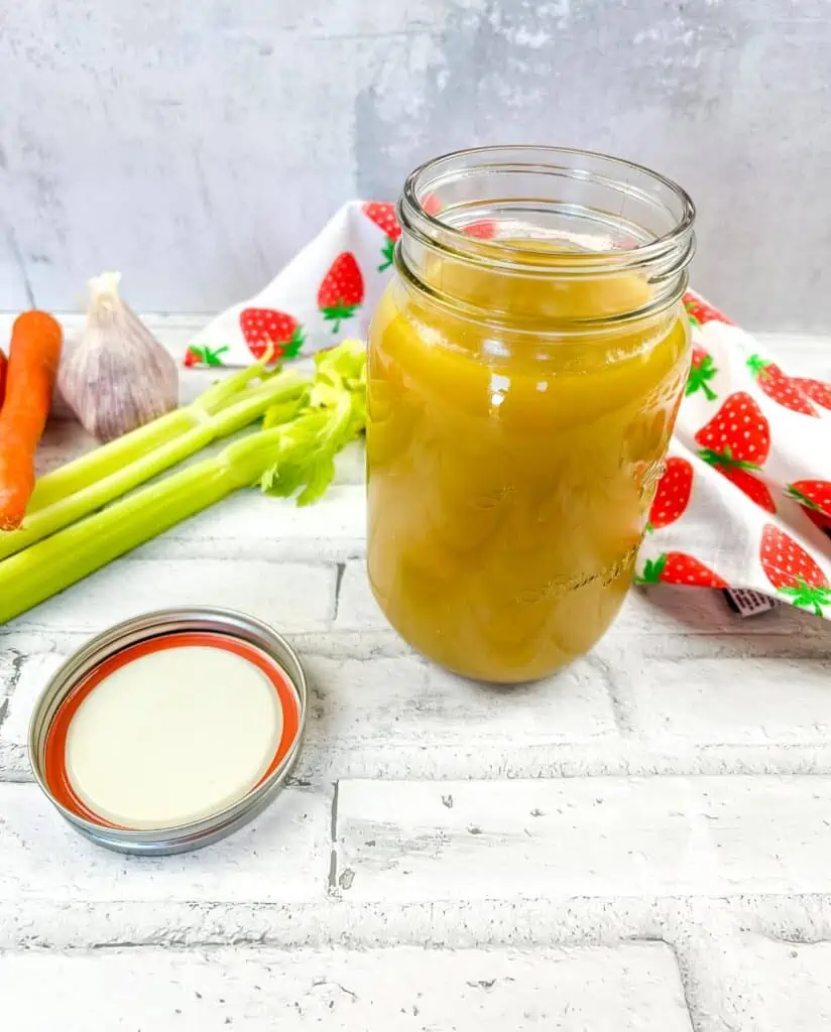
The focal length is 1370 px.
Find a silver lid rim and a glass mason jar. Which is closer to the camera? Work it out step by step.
Silver lid rim: pixel (143, 634), depth ≈ 45.3 cm
Glass mason jar: pixel (523, 402), depth ≈ 37.3 cm
Compare the depths: 37.3 < 45.3
Answer: glass mason jar
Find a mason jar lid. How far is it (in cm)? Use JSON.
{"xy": [169, 730], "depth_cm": 42.5}
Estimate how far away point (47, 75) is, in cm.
55.9
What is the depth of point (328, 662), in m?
0.467
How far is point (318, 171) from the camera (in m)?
0.590
